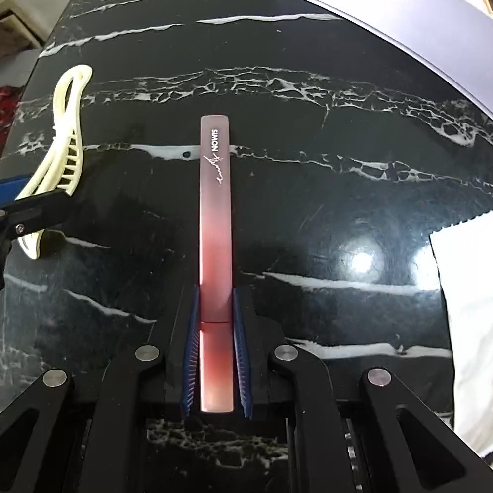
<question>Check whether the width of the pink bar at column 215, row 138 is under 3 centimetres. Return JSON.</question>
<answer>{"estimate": true}</answer>
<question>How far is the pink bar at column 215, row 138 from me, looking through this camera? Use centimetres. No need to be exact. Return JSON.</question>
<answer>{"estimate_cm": 14}</answer>
